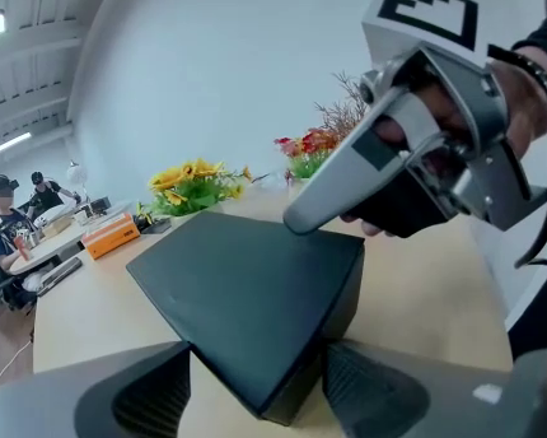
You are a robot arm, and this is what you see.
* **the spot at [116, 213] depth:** 0.979m.
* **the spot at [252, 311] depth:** 0.090m.
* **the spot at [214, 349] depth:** 0.076m.
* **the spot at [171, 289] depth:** 0.104m.
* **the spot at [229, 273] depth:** 0.108m.
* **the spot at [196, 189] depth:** 0.348m.
